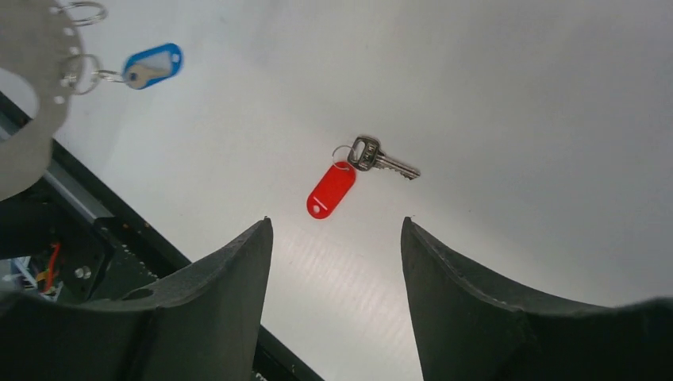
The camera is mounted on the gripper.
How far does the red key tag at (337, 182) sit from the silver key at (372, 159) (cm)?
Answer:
About 3 cm
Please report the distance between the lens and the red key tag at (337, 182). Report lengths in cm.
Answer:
About 25 cm
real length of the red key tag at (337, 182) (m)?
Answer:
About 0.05 m
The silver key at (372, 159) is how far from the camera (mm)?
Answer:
About 245 mm
